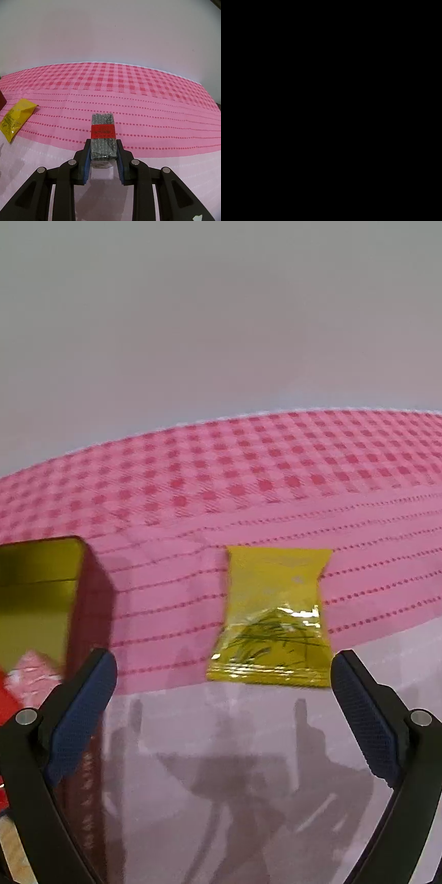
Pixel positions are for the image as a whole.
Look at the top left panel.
In terms of depth, which comes first from the camera: the yellow packet located at column 16, row 117 or the pink checked cloth located at column 120, row 88? Tell me briefly.

It's the yellow packet.

Report the depth value at pixel column 93, row 147. (in millimetres) Tell me briefly.

The depth is 94 millimeters.

Is pixel column 96, row 144 further away from the camera than pixel column 77, row 71? (yes/no)

no

How far does the camera sit from pixel column 57, row 83 in millimetres? Tell me briefly.

That's 236 millimeters.

Tell me whether pixel column 158, row 138 is closer to the camera than pixel column 77, row 96. (yes/no)

yes

Measure the straight-line distance from pixel column 57, row 83 to the pink checked cloth located at column 120, row 88. (in millimetres) Tell me briefly.

~159 millimeters

